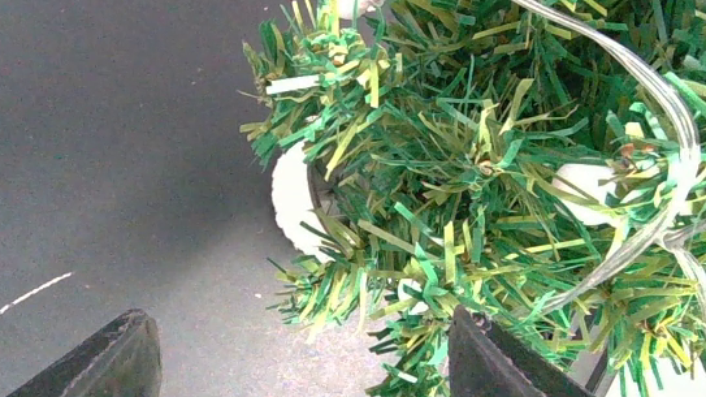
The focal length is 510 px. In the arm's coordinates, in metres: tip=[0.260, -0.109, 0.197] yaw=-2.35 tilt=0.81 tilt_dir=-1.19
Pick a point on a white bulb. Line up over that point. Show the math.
White bulb: at (587, 177)
Where the gripper would land: (168, 317)
Offset right in the image ≈ 0.041 m
Offset up in the image ≈ 0.028 m
Image right, in the arm's axes = (cos(yaw), sin(yaw)) = (cos(-2.35), sin(-2.35)) = (-0.703, -0.711)
Image up, in the arm's axes = (-sin(yaw), cos(yaw)) = (0.711, -0.703)
Move = offset right × image right + offset up × image up = 0.041 × (-0.703, -0.711) + 0.028 × (0.711, -0.703) = (-0.009, -0.049) m
Goal = tip + move = (0.260, -0.109) + (-0.009, -0.049) = (0.251, -0.158) m
Distance to move = √((-0.009)² + (-0.049)²) = 0.050 m
Already lined up (within 0.02 m)? 0.050 ≥ 0.02, so no
